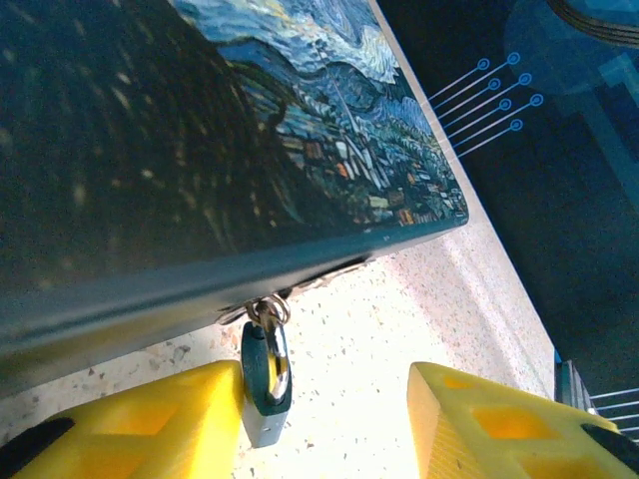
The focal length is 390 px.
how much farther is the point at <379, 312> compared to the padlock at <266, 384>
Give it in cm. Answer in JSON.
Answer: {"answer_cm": 12.6}
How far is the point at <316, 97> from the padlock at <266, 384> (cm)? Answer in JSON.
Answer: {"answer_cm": 6.1}
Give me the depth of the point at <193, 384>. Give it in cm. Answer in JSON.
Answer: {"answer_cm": 7.7}
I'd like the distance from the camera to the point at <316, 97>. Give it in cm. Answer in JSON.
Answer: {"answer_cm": 7.5}
